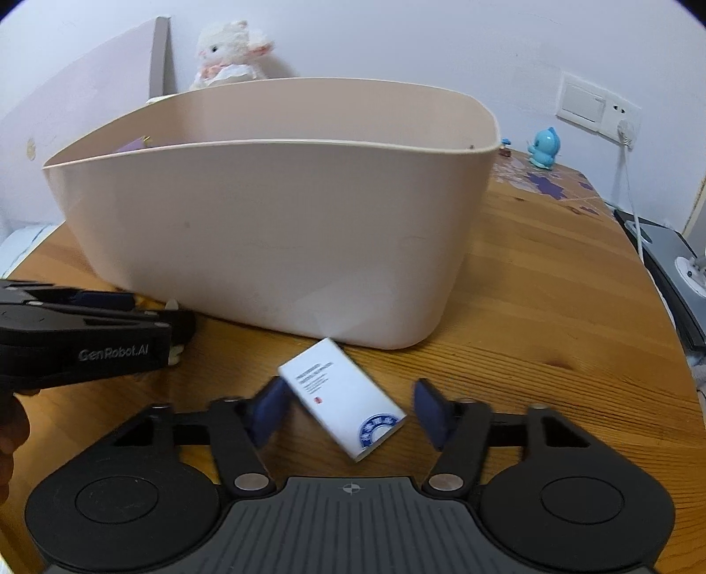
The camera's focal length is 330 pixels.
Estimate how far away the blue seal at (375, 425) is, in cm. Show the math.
Real span: about 1.8 cm
Edge pixels: (359, 440), (390, 414)
Span in pixels = sqrt((390 - 359)^2 + (440 - 414)^2) = 40 px
Depth = focal length * real span / span in pixels = 330 * 1.8 / 40 = 14.8 cm
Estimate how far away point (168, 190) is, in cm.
11.4
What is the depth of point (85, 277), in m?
0.232
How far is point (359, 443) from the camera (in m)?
0.137
